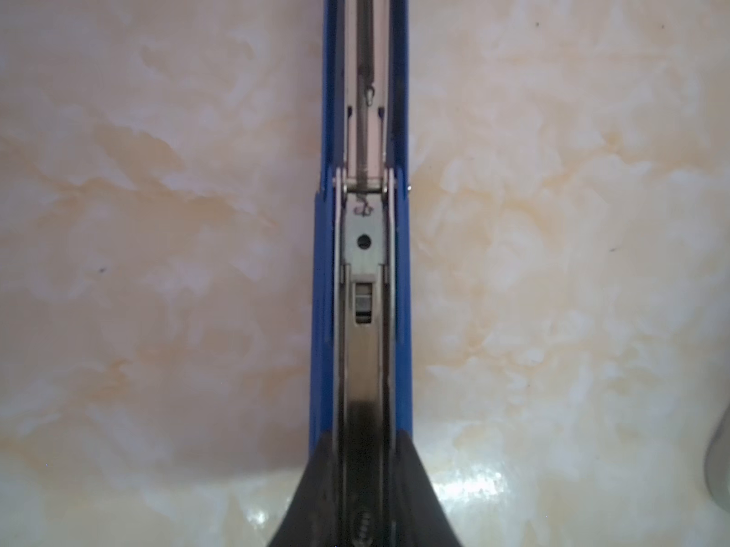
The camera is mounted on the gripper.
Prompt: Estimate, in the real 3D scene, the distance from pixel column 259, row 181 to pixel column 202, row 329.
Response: Around 5.2 centimeters.

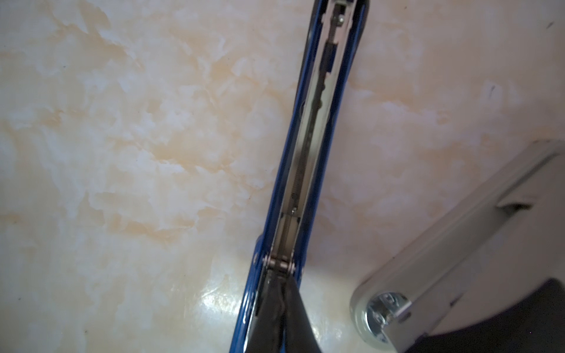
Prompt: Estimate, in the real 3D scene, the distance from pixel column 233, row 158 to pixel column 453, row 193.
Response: Around 13.8 centimeters.

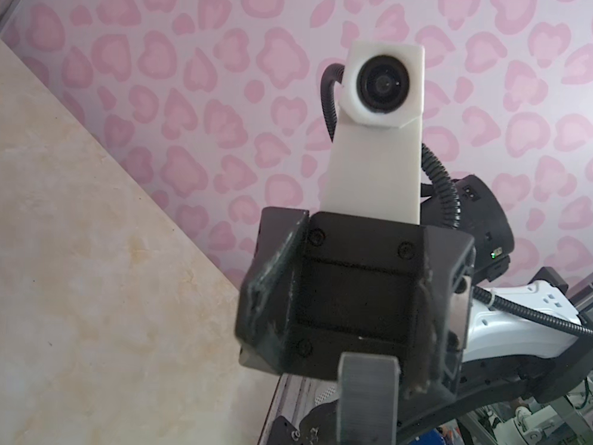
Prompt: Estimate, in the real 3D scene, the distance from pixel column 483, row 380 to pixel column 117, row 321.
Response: Around 42.4 centimeters.

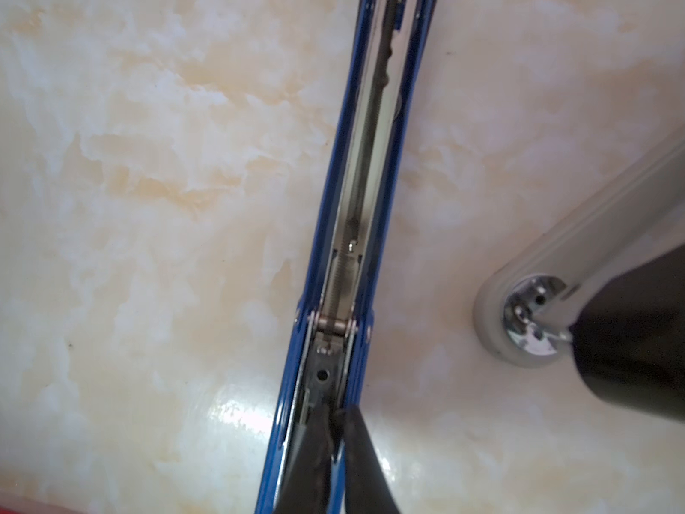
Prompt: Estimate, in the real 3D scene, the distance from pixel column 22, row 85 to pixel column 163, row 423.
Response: Around 16.0 centimeters.

